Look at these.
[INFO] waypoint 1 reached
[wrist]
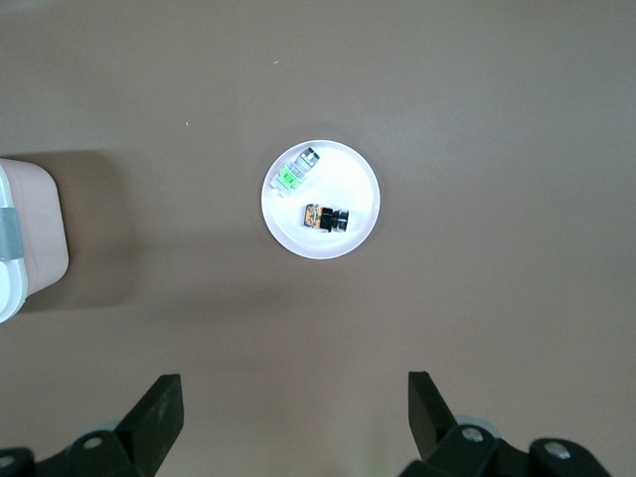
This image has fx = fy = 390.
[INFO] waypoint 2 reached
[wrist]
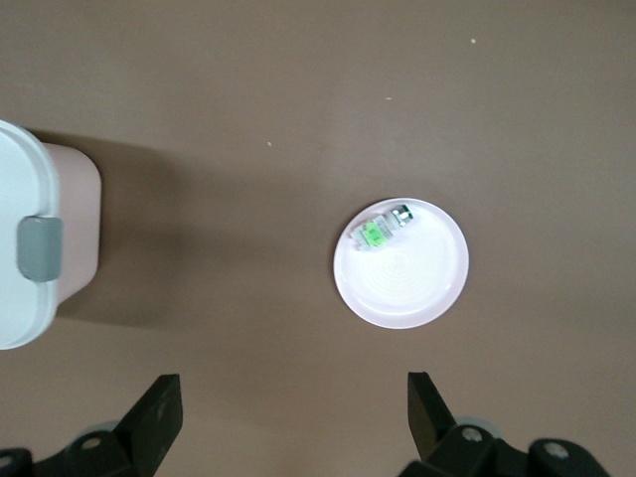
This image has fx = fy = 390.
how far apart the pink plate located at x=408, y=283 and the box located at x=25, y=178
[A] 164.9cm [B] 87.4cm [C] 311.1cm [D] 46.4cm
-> [D] 46.4cm
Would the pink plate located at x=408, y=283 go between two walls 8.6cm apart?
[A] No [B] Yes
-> [A] No
